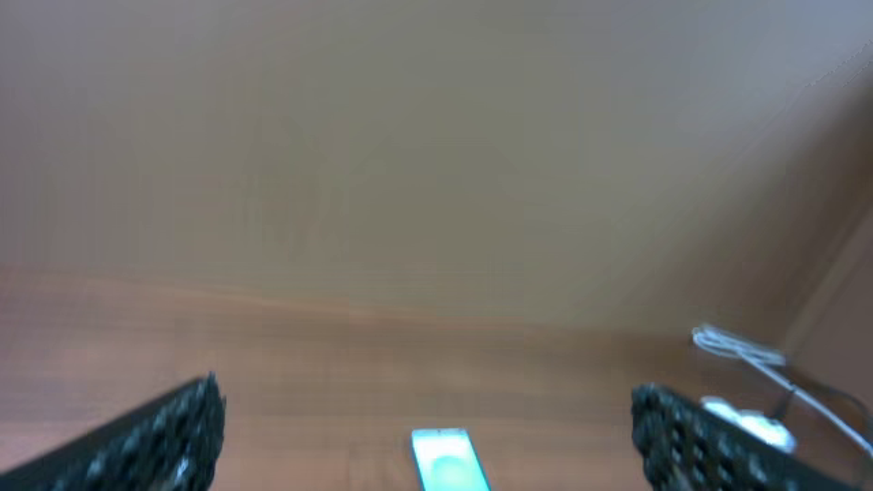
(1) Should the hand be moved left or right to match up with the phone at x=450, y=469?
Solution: right
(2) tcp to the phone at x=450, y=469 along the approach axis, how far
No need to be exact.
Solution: 9 in
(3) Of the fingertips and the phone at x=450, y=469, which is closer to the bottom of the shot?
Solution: the phone at x=450, y=469
